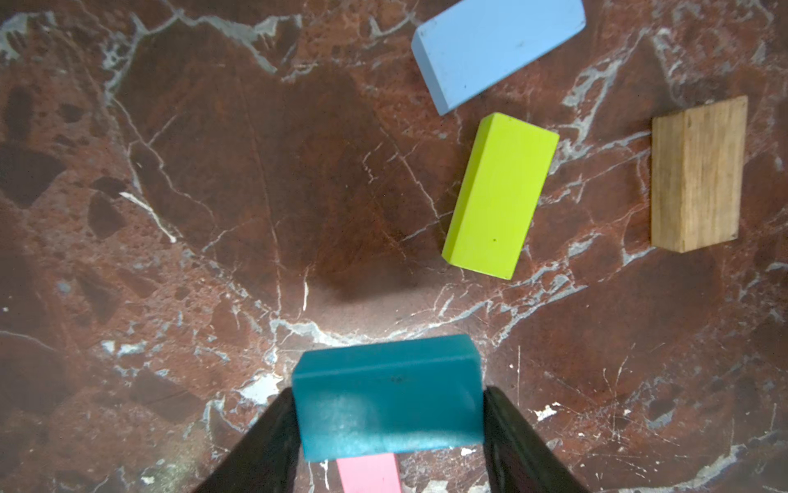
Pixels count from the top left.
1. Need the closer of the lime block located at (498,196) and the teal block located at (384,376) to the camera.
the teal block
